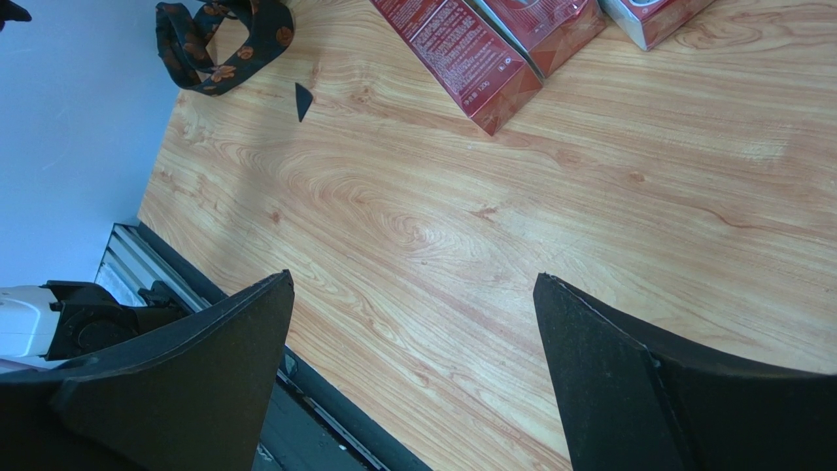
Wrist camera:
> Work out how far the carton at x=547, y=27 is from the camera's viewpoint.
11.4 inches, roughly.
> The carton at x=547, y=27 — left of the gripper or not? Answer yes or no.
No.
